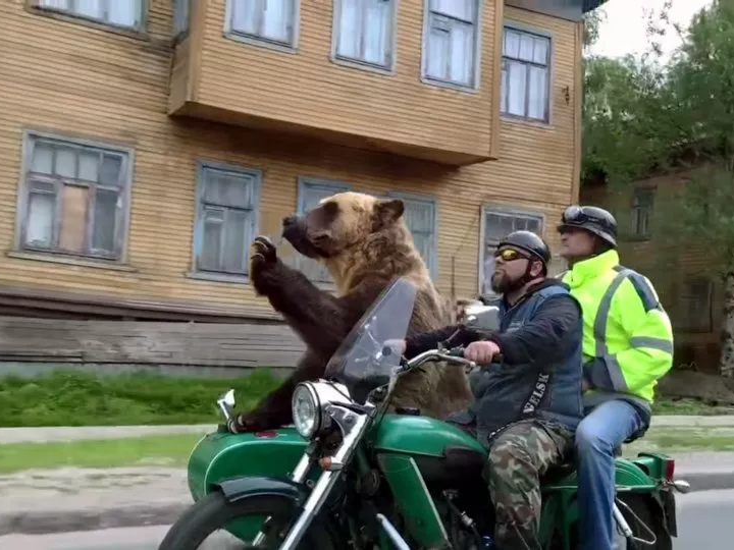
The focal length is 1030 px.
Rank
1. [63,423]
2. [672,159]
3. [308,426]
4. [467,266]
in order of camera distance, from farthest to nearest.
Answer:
[672,159] → [467,266] → [63,423] → [308,426]

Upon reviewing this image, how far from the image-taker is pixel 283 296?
5082mm

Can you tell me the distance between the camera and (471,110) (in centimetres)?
1744

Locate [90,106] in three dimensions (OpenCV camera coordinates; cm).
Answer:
(-401, -245, 1513)

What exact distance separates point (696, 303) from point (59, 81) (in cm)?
1972

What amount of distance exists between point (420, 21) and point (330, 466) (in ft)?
48.0

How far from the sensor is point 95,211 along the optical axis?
15.3m

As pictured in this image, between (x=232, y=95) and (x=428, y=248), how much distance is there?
15.6 feet

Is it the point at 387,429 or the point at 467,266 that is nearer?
the point at 387,429

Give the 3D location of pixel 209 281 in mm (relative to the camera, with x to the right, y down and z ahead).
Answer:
(-2443, 103, 16113)

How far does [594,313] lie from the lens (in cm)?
480

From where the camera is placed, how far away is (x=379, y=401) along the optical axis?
397 cm

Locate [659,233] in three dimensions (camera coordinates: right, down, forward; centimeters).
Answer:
(667, -94, 2324)

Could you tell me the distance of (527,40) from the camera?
19599 mm

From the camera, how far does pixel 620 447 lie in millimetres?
4566

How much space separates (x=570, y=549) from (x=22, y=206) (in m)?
11.8

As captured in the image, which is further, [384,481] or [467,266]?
[467,266]

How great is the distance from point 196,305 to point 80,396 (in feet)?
9.85

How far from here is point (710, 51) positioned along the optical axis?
21.5 metres

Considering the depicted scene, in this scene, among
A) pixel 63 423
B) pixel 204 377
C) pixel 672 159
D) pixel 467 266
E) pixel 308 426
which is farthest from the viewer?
pixel 672 159

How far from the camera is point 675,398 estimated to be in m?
22.0

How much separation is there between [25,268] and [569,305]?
11.8 meters

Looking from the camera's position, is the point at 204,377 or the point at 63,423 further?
the point at 204,377
